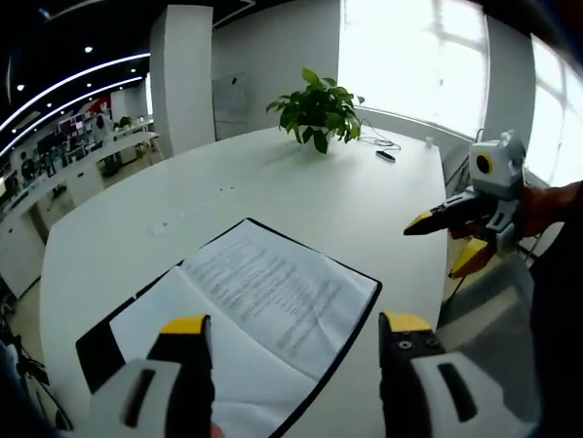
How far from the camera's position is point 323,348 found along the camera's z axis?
22.1cm

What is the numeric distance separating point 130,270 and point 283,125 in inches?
31.95

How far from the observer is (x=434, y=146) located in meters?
1.362

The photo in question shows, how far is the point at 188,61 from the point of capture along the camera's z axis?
1837 millimetres

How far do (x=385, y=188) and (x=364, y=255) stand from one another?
1.096 ft

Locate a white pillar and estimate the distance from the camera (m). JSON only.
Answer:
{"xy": [181, 81], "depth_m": 1.932}

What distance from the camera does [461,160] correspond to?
1617 millimetres

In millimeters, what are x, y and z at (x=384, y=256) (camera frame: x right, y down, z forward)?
(182, 72, 369)

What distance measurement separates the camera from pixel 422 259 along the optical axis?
0.355 metres

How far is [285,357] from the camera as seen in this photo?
0.697 ft

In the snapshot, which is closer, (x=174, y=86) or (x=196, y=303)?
(x=196, y=303)

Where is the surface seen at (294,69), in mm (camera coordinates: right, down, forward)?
(35, -1924, 2140)

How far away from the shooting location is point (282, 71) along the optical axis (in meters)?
2.229

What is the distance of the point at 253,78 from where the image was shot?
2.469 m

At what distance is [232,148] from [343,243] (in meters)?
0.796

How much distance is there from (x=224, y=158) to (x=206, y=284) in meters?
0.657

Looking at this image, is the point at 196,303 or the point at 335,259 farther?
the point at 335,259

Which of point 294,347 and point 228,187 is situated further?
point 228,187
